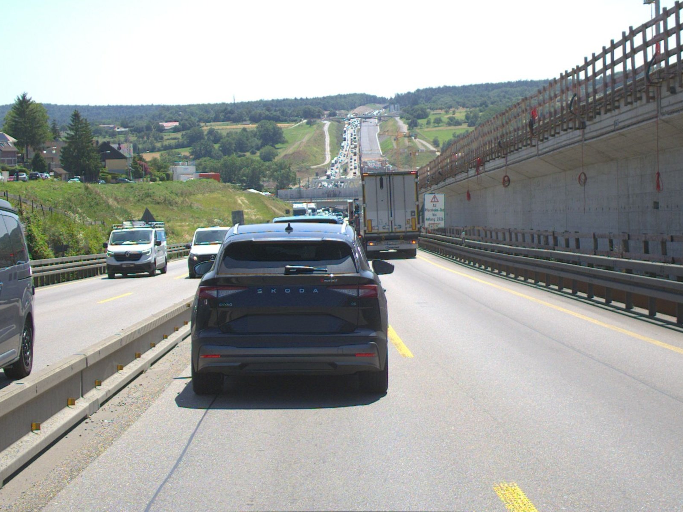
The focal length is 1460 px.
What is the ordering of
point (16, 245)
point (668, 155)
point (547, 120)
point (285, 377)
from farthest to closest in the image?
point (547, 120) > point (668, 155) > point (16, 245) > point (285, 377)

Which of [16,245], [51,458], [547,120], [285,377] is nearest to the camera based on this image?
[51,458]

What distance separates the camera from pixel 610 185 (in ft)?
156

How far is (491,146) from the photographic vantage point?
74.3 metres

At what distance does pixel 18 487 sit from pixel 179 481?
0.96 meters

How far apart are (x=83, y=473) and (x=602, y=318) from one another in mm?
16200

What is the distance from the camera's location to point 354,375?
497 inches

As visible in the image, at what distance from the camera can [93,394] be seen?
1227cm

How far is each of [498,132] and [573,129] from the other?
75.6 feet

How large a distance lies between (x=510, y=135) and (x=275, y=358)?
54.3 metres

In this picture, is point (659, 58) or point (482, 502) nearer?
point (482, 502)

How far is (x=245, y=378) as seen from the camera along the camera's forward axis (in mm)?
12711

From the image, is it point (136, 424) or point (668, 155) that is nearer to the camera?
point (136, 424)

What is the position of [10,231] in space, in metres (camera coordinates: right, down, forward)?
(-3.39, -0.24, 15.01)

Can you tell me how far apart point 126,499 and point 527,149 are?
176 ft

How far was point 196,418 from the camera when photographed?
39.5 feet

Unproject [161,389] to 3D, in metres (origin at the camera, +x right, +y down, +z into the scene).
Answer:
(-1.74, 1.29, 14.18)

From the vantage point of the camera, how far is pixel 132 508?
8181 mm

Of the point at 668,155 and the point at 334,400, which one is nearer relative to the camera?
the point at 334,400

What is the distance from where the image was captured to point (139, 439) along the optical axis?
35.9 ft

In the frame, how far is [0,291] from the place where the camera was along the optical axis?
1376 cm

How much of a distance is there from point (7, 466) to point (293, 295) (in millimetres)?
4221

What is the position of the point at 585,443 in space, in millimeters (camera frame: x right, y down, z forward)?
(1764, 1353, 10587)
